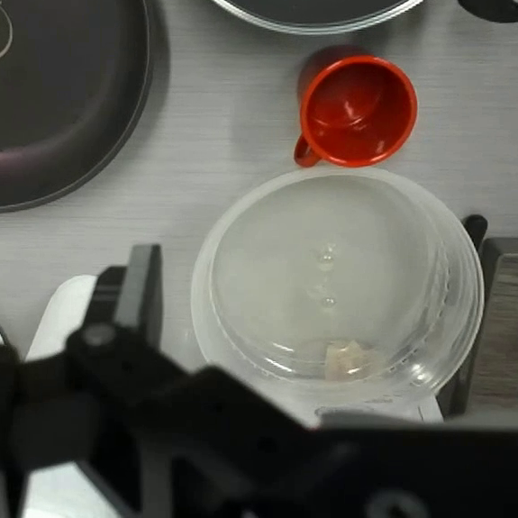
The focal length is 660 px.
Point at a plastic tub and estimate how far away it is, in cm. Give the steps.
Position in the image: (328, 267)
Edges: (190, 293), (483, 295)
Size in pixels = √((483 - 190)² + (295 - 293)²) = 293 px
Physical size ≈ 27.5 cm
Depth = focal length × physical size / size in pixels = 660 × 27.5 / 293 = 61.9 cm
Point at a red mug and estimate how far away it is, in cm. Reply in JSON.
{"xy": [359, 112], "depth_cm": 59.9}
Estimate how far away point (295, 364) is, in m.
0.693
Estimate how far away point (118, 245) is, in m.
0.663
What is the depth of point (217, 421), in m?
0.087
